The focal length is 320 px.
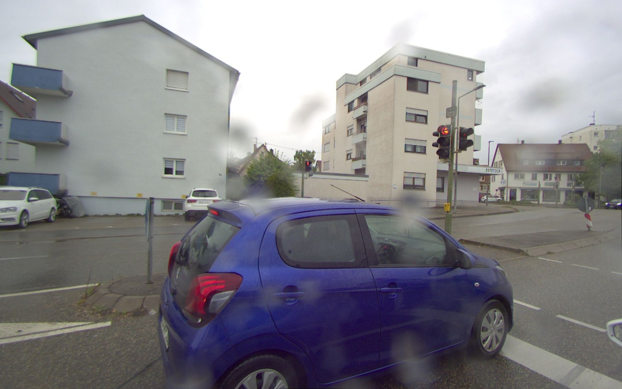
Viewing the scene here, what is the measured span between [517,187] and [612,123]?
2339 cm

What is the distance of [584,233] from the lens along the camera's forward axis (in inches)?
435

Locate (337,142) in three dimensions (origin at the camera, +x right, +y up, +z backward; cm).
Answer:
(310, 671, -4081)

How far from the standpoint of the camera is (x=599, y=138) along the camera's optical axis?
2320 inches

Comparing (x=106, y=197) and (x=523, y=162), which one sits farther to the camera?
(x=523, y=162)

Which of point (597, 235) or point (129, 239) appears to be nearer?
point (597, 235)

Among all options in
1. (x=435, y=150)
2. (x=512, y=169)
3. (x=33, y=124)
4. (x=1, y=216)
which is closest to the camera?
(x=435, y=150)

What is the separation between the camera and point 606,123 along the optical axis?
66872 mm

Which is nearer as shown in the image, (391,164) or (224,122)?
(224,122)

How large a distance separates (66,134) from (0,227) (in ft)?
28.7

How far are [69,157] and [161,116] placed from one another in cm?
534

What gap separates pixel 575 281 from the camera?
41.8ft

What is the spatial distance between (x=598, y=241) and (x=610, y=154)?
6068cm

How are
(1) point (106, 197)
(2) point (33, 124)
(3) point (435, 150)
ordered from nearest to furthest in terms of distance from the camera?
(3) point (435, 150), (2) point (33, 124), (1) point (106, 197)

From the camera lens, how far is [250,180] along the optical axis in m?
17.9

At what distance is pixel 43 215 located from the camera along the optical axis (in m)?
13.5

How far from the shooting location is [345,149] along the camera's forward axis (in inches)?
1522

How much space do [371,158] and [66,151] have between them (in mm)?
24656

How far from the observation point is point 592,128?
67745 millimetres

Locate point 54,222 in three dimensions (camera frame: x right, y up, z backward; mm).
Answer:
(-10300, -979, -12672)

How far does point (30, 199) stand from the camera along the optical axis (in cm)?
1218

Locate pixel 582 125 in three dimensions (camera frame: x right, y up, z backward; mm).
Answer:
(58667, 14923, -69614)

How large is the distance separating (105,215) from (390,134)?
75.3 feet
